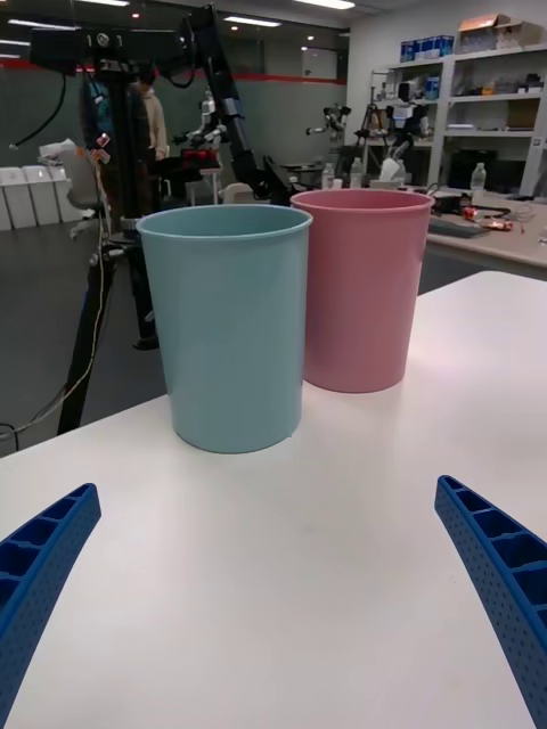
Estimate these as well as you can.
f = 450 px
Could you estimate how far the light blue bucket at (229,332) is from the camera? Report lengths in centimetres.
39.5

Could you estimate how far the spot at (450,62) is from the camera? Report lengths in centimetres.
635.5

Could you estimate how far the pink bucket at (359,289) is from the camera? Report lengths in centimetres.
49.2

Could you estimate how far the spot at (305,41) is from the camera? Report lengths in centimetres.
694.4

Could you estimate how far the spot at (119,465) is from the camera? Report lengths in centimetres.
45.2

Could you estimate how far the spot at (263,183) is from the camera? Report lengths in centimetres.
76.3

